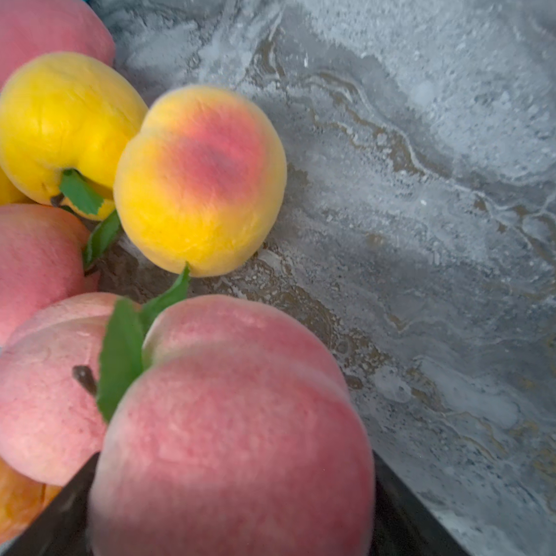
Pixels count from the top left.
1. From the TCP, which is closer: the green leaf @ 104,234 or the yellow peach @ 198,187?
the yellow peach
